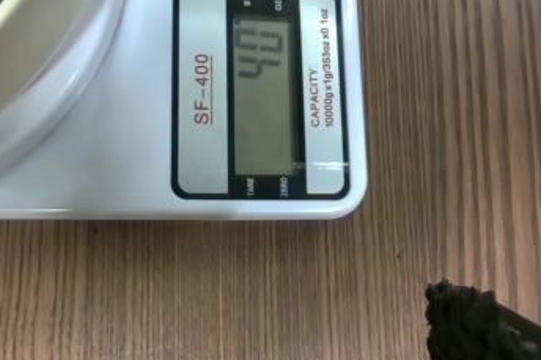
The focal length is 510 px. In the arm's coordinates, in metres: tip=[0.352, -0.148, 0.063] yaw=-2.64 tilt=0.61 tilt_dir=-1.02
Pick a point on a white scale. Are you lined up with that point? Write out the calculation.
White scale: at (187, 118)
Spot straight below the gripper: (208, 264)
Gap right in the image ~ -0.006 m
Gap up in the image ~ 0.045 m
Image right, in the arm's axes = (cos(yaw), sin(yaw)) = (cos(-2.64), sin(-2.64)) = (-0.877, -0.481)
Image up, in the arm's axes = (-sin(yaw), cos(yaw)) = (0.481, -0.877)
Move = gap right * image right + gap up * image up = -0.006 * (-0.877, -0.481) + 0.045 * (0.481, -0.877) = (0.027, -0.037) m
Target = tip + move = (0.352, -0.148) + (0.027, -0.037) = (0.379, -0.185) m
Length of the move = sqrt(0.027**2 + (-0.037)**2) = 0.046 m
Lined up (within 0.02 m)? 0.046 >= 0.02, so no
